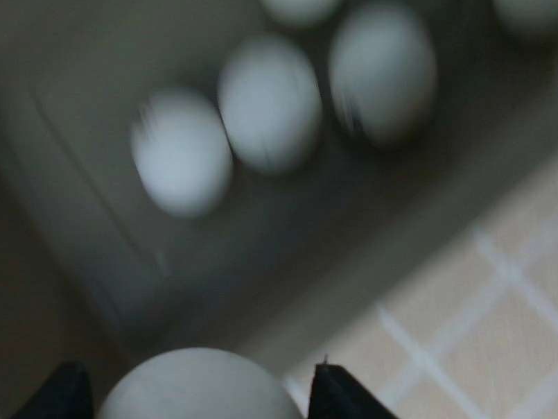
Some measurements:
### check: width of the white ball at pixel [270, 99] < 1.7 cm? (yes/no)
No.

